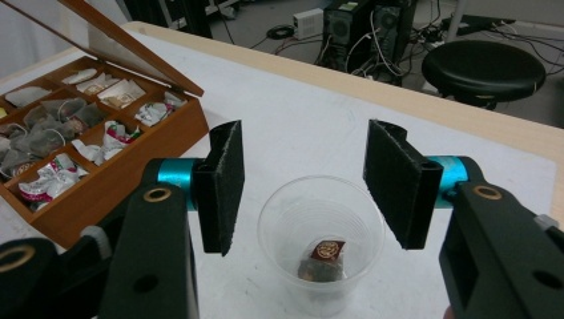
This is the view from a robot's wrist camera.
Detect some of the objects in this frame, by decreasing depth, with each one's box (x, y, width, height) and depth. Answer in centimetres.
- white power adapter: [294, 8, 29, 32], 200.1 cm
- black round stool: [422, 40, 123, 70], 79.2 cm
- tea bag: [63, 68, 34, 16], 39.6 cm
- tea bag: [76, 73, 44, 23], 39.1 cm
- tea bag: [5, 86, 46, 22], 37.5 cm
- tea bag: [98, 80, 47, 29], 37.1 cm
- tea bag: [41, 98, 45, 24], 35.1 cm
- tea bag: [164, 92, 22, 17], 34.8 cm
- tea bag: [68, 102, 38, 32], 34.5 cm
- tea bag: [134, 102, 39, 24], 32.6 cm
- wooden tea box: [0, 0, 209, 247], 32.2 cm
- tea bag: [72, 121, 69, 45], 30.6 cm
- tea bag: [25, 129, 40, 29], 30.6 cm
- tea bag: [19, 153, 61, 49], 27.5 cm
- tea bag: [298, 239, 47, 43], 19.9 cm
- clear plastic cup: [258, 175, 126, 141], 19.8 cm

